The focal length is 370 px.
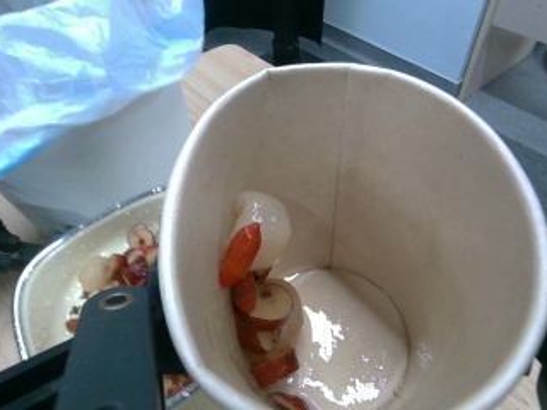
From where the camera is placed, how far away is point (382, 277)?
0.165 meters

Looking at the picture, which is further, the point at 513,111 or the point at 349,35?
the point at 349,35

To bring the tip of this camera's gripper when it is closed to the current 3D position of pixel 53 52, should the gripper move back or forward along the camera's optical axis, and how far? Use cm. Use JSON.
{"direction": "forward", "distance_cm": 11.7}

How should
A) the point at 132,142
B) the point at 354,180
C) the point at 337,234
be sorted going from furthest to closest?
the point at 132,142, the point at 337,234, the point at 354,180

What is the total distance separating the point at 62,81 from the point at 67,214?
166mm

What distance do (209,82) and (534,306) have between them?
0.608m

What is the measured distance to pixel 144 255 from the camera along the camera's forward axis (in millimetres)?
238

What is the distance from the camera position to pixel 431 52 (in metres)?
1.487

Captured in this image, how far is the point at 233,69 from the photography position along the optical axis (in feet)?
2.079

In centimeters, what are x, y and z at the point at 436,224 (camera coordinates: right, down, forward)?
(5.1, 0.6, 11.3)

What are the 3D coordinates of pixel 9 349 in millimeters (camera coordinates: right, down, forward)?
(-234, 129, 347)

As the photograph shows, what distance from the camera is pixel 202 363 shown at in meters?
0.062

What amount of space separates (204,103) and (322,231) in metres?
0.457

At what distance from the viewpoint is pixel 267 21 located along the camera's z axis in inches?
67.71

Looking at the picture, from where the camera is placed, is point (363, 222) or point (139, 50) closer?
point (363, 222)

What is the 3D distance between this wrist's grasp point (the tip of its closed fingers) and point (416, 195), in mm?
32

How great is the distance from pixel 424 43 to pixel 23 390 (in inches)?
67.90

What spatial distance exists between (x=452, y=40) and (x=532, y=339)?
63.91 inches

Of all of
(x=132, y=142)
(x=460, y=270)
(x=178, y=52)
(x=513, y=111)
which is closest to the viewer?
(x=460, y=270)

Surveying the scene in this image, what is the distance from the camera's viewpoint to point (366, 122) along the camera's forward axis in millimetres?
115

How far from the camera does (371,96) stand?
0.105 metres

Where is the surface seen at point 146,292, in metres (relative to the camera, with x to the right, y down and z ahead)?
(-0.024, 0.017, 0.073)

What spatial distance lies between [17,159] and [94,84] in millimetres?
65

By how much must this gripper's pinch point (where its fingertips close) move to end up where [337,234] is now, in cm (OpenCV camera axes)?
(1.2, 0.7, 5.8)

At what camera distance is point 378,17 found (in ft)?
5.279

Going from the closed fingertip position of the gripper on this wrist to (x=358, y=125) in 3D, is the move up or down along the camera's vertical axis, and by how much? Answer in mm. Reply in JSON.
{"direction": "up", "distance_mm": 32}

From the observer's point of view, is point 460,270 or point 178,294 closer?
point 178,294
